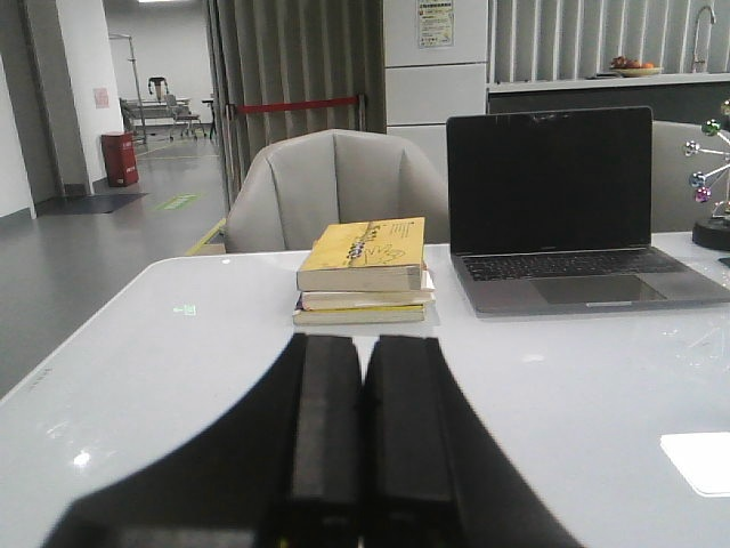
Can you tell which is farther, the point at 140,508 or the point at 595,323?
the point at 595,323

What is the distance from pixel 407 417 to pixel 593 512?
34.0 cm

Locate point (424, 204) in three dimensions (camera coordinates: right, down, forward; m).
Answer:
(0.119, -0.088, 1.128)

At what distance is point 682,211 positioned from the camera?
1076mm

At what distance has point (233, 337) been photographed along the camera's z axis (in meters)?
0.63

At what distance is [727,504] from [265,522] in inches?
16.05

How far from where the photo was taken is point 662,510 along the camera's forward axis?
359mm

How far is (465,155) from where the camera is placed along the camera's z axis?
821mm

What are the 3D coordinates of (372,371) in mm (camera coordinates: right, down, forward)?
(1, 23, 103)

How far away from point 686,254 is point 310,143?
28.89 inches

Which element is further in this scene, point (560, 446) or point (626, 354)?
point (626, 354)

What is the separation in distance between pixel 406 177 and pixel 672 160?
1.700ft

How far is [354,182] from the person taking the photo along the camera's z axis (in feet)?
3.96

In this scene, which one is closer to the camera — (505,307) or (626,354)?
(626,354)

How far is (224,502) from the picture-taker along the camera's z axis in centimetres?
6.4

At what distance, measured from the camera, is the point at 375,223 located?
81.9cm

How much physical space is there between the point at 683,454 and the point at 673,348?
0.573ft

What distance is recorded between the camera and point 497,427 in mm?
450

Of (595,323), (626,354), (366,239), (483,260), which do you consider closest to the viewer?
(626,354)

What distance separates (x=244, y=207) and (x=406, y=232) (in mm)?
456

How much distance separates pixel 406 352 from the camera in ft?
0.35

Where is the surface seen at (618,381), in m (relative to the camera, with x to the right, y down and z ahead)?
(0.227, 0.119, 0.505)

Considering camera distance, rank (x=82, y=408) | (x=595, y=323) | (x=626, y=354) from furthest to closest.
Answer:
(x=595, y=323) → (x=626, y=354) → (x=82, y=408)
